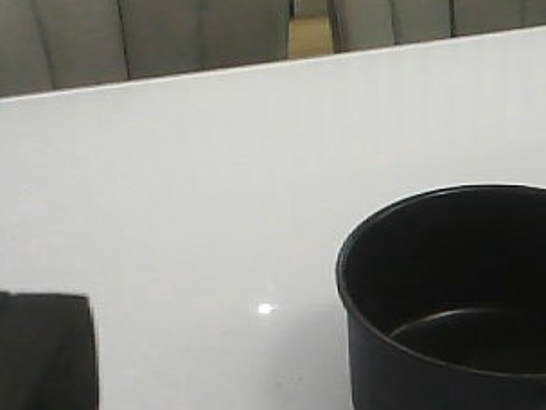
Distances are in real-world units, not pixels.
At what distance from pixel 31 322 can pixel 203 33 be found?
1283 mm

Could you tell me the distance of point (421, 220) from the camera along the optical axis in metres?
0.50

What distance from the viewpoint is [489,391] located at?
0.37 metres

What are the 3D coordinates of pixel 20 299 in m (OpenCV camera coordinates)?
(-0.029, 0.011, 0.108)

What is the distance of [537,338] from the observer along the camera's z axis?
507 millimetres

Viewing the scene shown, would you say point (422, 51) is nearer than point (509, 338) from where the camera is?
No

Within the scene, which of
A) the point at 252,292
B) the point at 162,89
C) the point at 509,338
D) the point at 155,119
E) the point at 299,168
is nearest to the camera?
the point at 509,338

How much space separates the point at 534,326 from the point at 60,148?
0.46 m

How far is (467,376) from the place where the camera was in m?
0.37

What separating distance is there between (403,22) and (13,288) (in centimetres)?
93.9

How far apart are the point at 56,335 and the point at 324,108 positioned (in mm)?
751

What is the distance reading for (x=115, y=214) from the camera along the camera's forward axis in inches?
27.32

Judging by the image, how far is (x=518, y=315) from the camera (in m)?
0.52

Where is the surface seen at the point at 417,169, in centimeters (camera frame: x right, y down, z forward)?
(11.9, -2.9, 72.2)

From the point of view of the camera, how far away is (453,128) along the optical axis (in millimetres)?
788

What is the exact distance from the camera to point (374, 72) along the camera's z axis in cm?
91.5

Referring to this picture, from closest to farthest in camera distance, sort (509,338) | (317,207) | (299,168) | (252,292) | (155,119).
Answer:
1. (509,338)
2. (252,292)
3. (317,207)
4. (299,168)
5. (155,119)

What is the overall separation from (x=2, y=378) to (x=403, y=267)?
43.0 cm

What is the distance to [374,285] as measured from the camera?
0.50 metres

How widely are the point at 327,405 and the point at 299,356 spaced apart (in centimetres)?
4.4

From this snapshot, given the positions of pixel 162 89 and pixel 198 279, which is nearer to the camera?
pixel 198 279

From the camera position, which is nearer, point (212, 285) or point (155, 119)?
point (212, 285)

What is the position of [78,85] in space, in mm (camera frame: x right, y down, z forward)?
(-288, -179, 1352)
